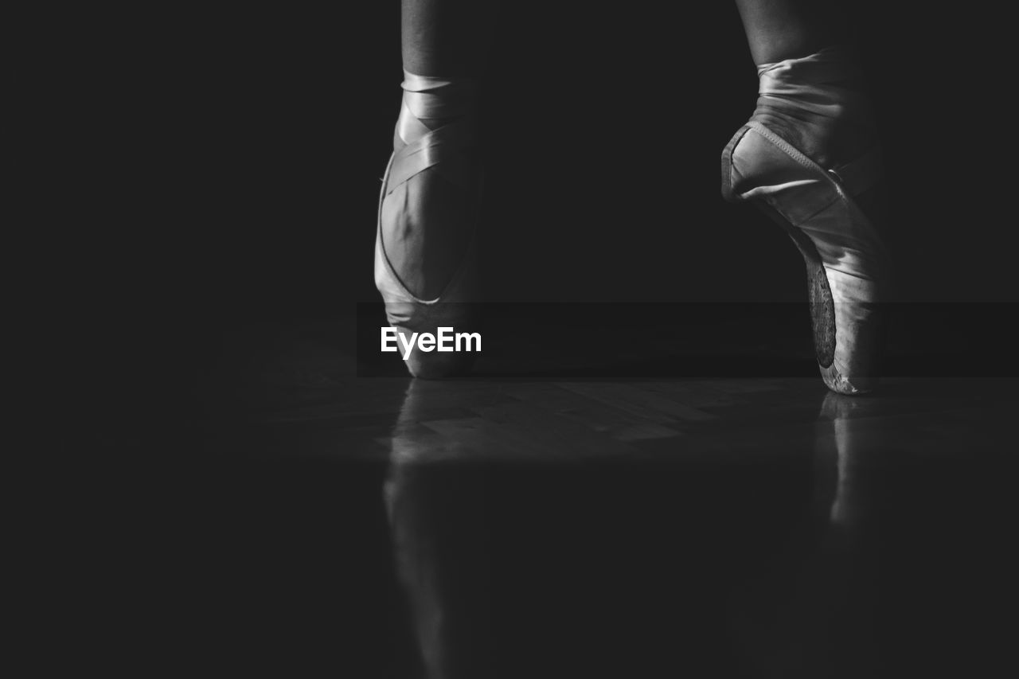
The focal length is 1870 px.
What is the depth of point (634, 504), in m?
1.110
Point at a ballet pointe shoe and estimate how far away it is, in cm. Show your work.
Position in the image: (819, 232)
Edge pixels: (767, 64), (874, 385)
Apparent size = √((874 - 767)² + (385 - 64)²) = 338 px
Real size ≈ 25.0 cm
Distance from the camera = focal length × real size / apparent size = 1870 × 25.0 / 338 = 138.3 cm
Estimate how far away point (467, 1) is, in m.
1.507
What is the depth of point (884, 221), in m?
1.390
